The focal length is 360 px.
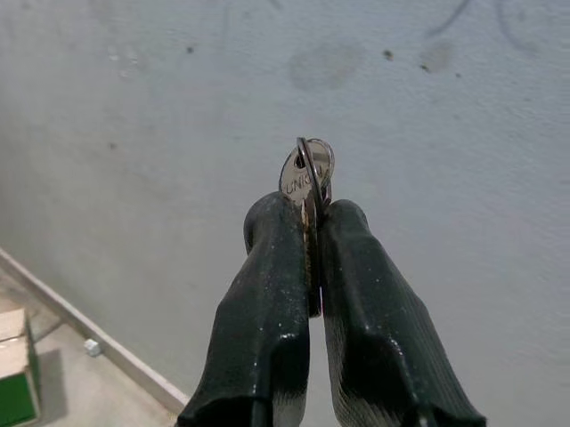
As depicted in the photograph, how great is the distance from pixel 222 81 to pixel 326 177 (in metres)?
0.358

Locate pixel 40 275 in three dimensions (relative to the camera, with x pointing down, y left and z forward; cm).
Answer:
(17.1, 64.4, 95.1)

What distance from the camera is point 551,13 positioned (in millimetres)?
246

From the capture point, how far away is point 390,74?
316 mm

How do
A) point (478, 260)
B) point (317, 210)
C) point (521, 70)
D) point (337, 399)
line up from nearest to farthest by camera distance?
point (337, 399), point (317, 210), point (521, 70), point (478, 260)

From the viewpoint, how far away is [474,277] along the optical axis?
0.337m

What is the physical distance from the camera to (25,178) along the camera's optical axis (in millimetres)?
840

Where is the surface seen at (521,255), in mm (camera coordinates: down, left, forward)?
(39, -206, 309)

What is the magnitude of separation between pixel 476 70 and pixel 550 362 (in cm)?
26.9

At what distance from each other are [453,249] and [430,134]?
0.363 feet

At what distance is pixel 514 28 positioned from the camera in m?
0.258

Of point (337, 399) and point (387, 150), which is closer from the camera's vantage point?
point (337, 399)

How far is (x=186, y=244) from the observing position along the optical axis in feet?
1.861

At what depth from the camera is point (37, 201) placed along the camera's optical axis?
0.843 m

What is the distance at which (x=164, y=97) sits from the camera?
0.477 metres

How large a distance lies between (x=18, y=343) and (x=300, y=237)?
0.955 m

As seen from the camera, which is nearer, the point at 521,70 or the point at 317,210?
the point at 317,210

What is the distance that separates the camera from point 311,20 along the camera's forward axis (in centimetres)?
33.6

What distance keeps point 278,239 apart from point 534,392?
40.0 centimetres

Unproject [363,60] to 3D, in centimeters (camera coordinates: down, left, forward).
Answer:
(-13.6, -7.3, 32.3)

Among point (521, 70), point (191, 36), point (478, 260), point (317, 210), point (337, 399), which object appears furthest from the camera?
point (191, 36)

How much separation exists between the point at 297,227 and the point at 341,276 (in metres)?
0.019

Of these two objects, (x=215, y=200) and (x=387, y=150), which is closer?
(x=387, y=150)
